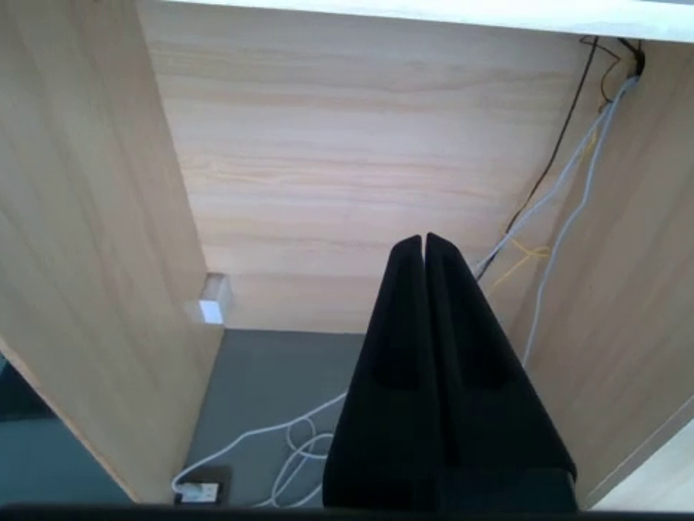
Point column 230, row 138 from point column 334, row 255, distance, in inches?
12.6 in
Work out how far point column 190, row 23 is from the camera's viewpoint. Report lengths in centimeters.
71.9 cm
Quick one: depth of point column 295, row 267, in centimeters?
105.1 cm
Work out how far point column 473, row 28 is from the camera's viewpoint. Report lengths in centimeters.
70.1 cm
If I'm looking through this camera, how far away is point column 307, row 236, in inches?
39.1 in
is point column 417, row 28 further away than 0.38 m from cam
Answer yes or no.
yes
